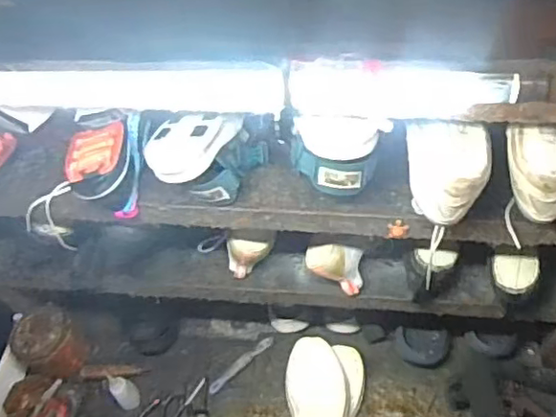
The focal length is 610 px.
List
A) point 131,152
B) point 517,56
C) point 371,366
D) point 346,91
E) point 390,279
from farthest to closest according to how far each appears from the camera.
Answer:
point 371,366, point 390,279, point 131,152, point 346,91, point 517,56

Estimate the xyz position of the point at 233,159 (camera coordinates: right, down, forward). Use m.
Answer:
(-0.052, -0.057, 0.764)

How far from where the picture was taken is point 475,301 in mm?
893

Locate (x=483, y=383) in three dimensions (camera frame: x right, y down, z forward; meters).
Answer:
(0.337, 0.288, 0.945)

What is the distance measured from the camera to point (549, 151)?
627 millimetres

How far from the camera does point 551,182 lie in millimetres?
615

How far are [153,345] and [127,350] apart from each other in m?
0.045

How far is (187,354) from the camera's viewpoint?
1120 mm

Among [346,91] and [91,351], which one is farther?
[91,351]

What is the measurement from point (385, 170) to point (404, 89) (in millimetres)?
116

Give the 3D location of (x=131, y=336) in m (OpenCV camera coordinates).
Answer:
(-0.261, 0.236, 1.117)

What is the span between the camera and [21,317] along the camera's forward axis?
3.588ft

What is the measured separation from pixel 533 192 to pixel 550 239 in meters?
0.120

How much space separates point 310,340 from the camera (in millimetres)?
999

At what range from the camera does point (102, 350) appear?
1108 mm

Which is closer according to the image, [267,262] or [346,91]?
[346,91]

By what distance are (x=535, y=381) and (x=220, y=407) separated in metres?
0.537

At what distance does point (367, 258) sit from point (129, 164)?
36.1 centimetres

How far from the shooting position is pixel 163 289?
995 mm

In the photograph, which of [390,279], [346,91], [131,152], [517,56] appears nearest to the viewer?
[517,56]

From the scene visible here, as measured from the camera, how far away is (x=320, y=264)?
87.2cm

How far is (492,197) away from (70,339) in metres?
0.767

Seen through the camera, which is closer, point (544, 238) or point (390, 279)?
point (544, 238)
